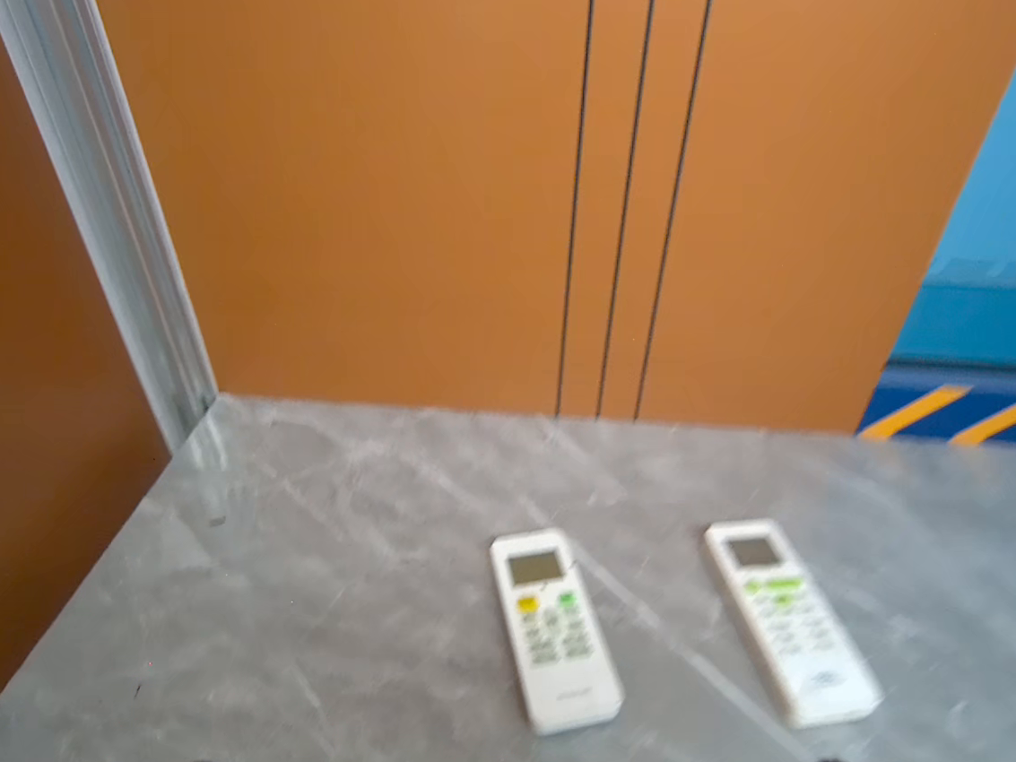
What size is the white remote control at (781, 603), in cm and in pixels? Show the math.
Real size ≈ 13.8 cm
Opposite edges: (741, 521), (840, 721)
Size in the image = √((840 - 741)² + (721 - 521)²) = 223 px
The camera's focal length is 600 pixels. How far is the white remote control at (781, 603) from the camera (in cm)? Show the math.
Distance from the camera = focal length · real size / size in the image = 600 · 13.8 / 223 = 37.1 cm
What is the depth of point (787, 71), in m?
0.393
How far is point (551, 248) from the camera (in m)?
0.474
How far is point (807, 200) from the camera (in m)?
0.440
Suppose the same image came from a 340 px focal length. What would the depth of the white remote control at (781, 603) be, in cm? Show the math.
Distance from the camera = focal length · real size / size in the image = 340 · 13.8 / 223 = 21.0 cm
